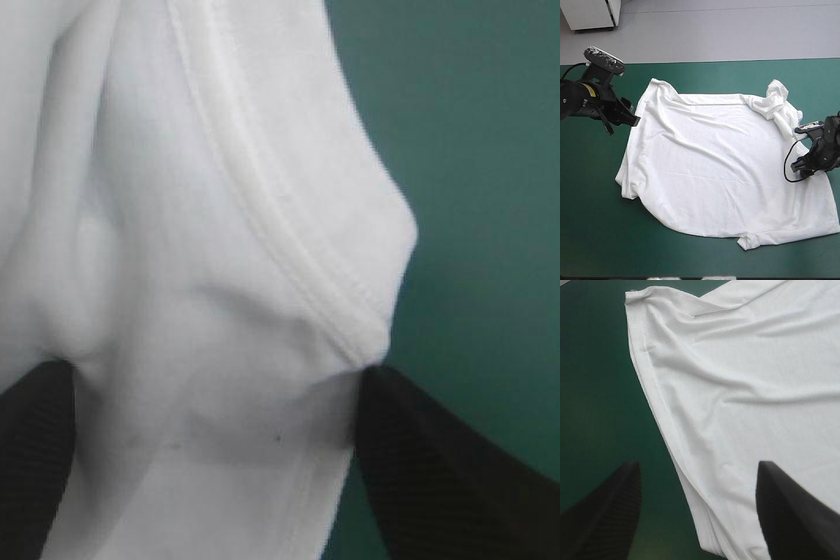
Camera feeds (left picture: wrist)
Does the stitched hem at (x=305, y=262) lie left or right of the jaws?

Right

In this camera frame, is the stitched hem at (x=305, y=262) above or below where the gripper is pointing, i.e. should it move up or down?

Up

